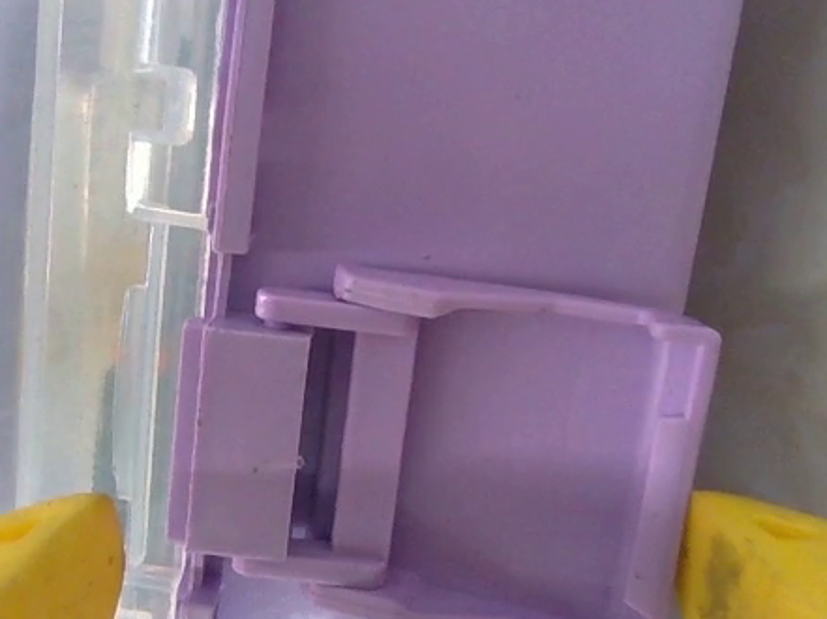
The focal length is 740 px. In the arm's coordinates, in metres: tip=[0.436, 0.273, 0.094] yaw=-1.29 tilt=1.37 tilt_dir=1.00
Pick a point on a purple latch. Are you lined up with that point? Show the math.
Purple latch: at (355, 432)
Going straight down, the gripper lands at: (397, 530)
Offset right in the picture ~ 0.011 m (measured parallel to the ground, though from here the point appears left of the landing spot)
Offset up in the picture ~ 0.010 m
Picture right, in the arm's axes = (cos(yaw), sin(yaw)) = (cos(-1.29), sin(-1.29)) = (0.277, -0.961)
Picture up, in the arm's axes = (-sin(yaw), cos(yaw)) = (0.961, 0.277)
Move = offset right * picture right + offset up * picture up = 0.011 * (0.277, -0.961) + 0.010 * (0.961, 0.277) = (0.013, -0.008) m
New position = tip + move = (0.436, 0.273) + (0.013, -0.008) = (0.449, 0.265) m
Length of the move = sqrt(0.013**2 + (-0.008)**2) = 0.015 m
Lined up (within 0.02 m)? 0.015 < 0.02, so yes
